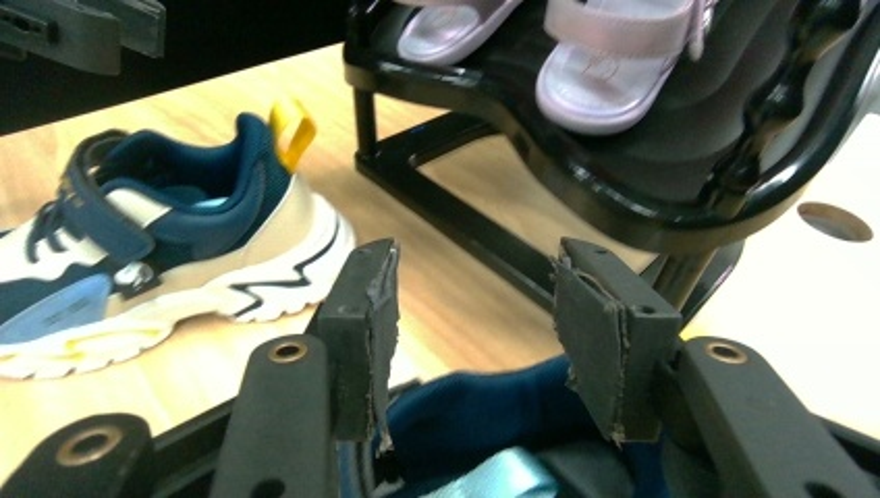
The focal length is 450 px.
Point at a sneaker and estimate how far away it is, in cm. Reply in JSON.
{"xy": [185, 231], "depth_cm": 21.0}
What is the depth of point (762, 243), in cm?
31.8
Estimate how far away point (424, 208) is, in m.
0.323
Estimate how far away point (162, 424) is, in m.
0.216
